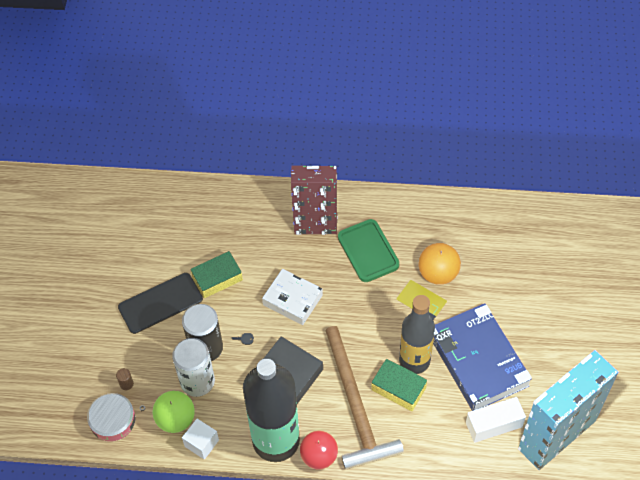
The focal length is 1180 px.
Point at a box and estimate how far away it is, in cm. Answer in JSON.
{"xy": [292, 296], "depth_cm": 228.6}
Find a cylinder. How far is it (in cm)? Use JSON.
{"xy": [124, 379], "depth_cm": 218.5}
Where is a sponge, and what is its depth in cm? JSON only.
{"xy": [216, 274], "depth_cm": 230.8}
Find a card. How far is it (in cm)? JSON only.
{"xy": [419, 289], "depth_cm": 232.1}
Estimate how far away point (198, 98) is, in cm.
367.5
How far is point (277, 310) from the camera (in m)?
2.293
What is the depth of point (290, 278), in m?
2.307
